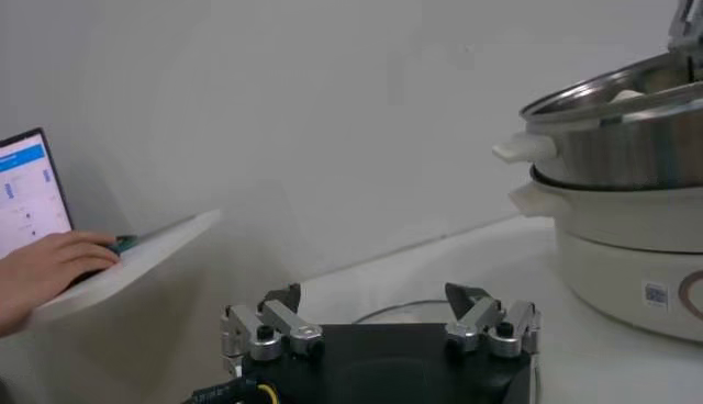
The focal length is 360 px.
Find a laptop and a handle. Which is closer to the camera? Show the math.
Laptop: pixel (35, 216), depth ≈ 67.9 cm
Handle: pixel (531, 147), depth ≈ 34.8 cm
Depths: 34.8 < 67.9
Closer: handle
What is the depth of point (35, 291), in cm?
37.6
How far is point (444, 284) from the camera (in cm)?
54.4
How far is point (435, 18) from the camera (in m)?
0.63
